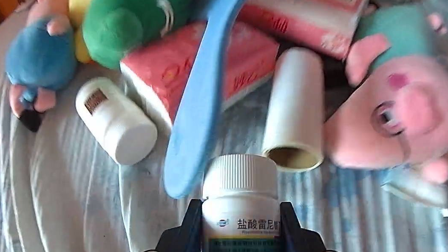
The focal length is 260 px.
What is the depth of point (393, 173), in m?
0.19
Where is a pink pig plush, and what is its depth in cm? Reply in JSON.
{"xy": [409, 109], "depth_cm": 14.6}
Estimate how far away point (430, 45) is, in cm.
16.5
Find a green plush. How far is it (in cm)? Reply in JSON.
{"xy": [137, 12], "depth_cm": 17.1}
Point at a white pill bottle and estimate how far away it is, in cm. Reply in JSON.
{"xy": [239, 237], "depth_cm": 9.6}
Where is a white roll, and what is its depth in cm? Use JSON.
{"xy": [295, 114], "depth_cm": 18.5}
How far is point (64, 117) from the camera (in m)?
0.23
